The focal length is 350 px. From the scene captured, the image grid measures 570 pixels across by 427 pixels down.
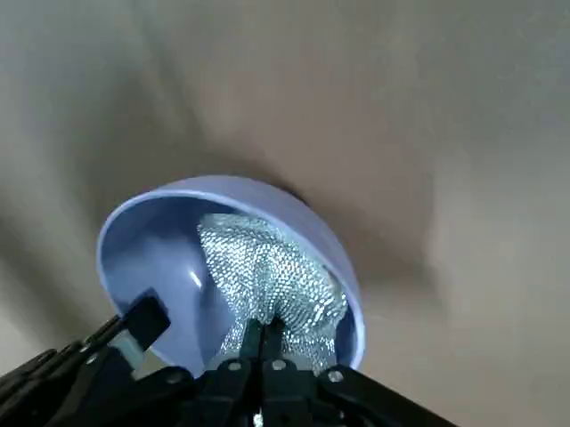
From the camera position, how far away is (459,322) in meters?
0.198

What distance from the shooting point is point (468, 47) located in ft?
0.419

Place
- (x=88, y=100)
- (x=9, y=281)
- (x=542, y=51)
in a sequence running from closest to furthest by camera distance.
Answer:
(x=542, y=51) → (x=88, y=100) → (x=9, y=281)

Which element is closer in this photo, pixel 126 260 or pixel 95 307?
pixel 126 260

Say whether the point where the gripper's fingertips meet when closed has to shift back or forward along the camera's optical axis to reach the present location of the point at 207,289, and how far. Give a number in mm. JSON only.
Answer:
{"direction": "forward", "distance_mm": 52}

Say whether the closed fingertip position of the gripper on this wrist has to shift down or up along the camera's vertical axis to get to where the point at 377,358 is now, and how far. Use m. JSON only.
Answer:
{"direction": "down", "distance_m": 0.044}

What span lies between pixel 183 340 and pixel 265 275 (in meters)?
0.083

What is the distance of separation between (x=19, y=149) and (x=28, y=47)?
0.074 meters

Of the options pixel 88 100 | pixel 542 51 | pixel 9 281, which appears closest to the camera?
pixel 542 51

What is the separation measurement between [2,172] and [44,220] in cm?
4.2

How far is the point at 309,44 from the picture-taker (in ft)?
0.469

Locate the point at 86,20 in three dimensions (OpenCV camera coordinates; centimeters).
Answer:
(-9.6, -9.4, 16.5)

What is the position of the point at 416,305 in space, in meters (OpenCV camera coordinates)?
(0.076, 0.053, 0.201)

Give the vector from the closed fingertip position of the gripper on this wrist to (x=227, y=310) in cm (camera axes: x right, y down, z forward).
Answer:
(-2.6, 0.1, 4.5)

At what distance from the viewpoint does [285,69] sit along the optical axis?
5.95 inches

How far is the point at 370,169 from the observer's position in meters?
0.164

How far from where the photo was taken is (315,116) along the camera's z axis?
6.24 inches

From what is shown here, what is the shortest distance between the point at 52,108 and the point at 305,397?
21.0 centimetres

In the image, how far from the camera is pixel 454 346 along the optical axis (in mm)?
209

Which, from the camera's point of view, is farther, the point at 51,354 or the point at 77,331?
the point at 77,331

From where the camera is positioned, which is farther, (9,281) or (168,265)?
(9,281)

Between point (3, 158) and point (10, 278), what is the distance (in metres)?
0.147

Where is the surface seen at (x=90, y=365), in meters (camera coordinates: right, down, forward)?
(-0.083, 0.064, 0.146)

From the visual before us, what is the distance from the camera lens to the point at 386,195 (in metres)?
0.169

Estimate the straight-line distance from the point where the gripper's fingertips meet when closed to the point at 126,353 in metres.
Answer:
0.071

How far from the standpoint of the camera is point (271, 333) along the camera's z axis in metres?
0.132

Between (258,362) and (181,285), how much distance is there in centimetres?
10.2
